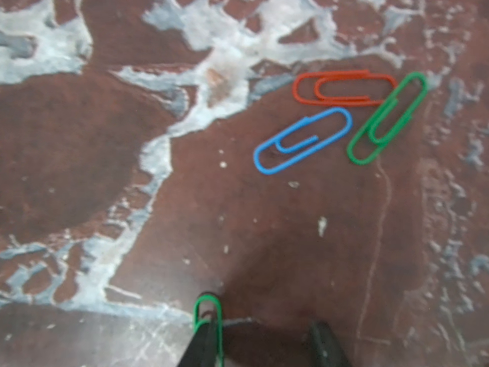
**the move, not forward, that aims the claw at the green paperclip @ column 389, row 102? A rough figure will do.**
Just 34 mm right and 58 mm up.

**In the photo, does the red paperclip @ column 330, row 75 appear to the left of the hand?**
no

**From this vantage point, how far off is the red paperclip @ column 330, row 75? A rough figure will do.**
Depth: 92 mm.

**How far in front of the end effector tip, along its axis, is the green paperclip @ column 389, row 102? A rough figure will do.**
I'd say 23 mm.

